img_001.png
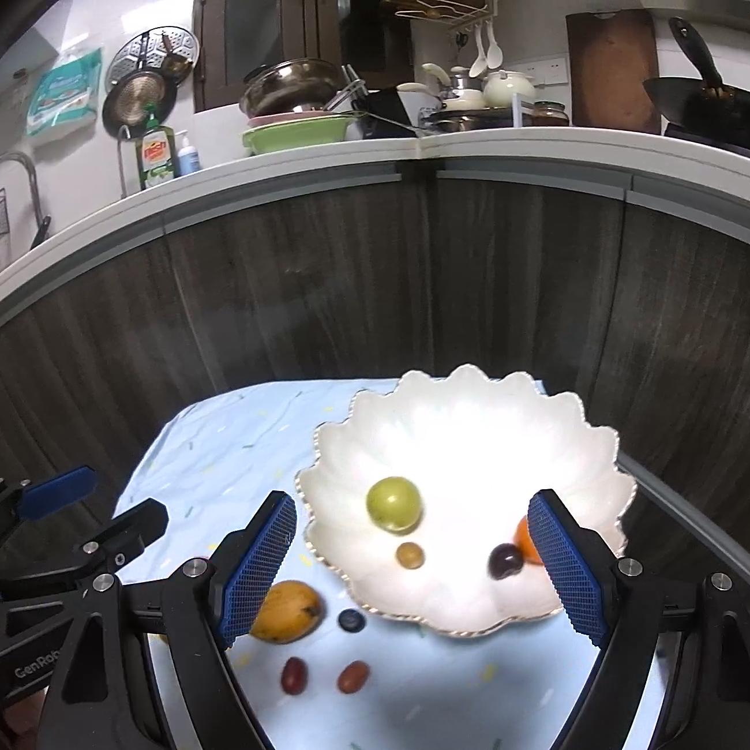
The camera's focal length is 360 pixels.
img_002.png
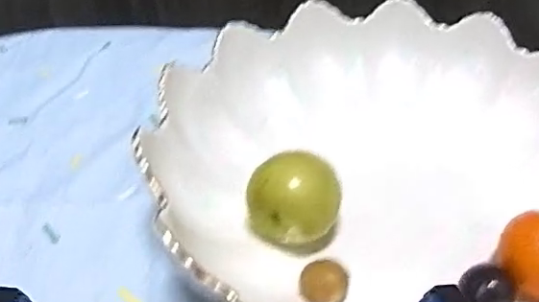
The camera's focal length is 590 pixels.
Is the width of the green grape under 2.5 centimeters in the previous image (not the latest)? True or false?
False.
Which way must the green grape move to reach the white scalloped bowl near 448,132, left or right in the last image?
Right.
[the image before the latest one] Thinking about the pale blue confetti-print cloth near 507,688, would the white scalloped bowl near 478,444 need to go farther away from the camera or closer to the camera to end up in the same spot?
Closer.
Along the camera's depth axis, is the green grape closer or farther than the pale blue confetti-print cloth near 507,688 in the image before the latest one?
Farther.
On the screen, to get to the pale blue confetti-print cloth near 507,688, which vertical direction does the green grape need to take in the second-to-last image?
Down.
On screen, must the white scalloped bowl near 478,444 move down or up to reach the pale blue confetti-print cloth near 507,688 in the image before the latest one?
Down.
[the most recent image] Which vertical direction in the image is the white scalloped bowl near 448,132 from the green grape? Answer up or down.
Up.
